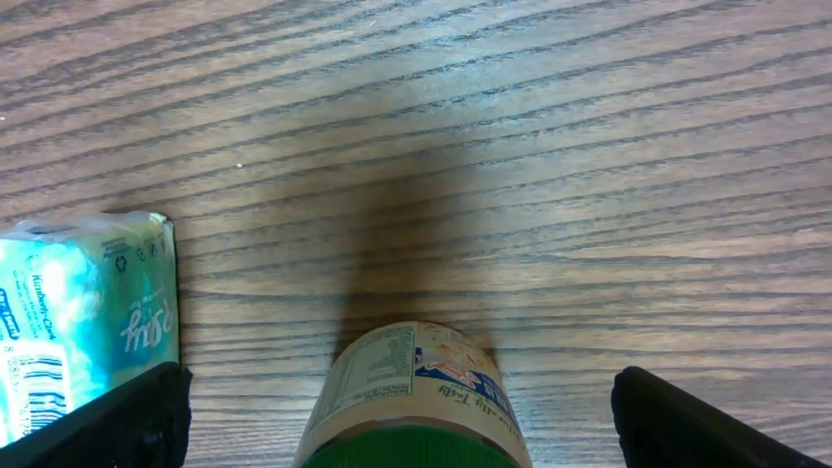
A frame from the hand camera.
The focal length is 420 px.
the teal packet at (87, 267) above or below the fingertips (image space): above
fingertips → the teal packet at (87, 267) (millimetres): 86
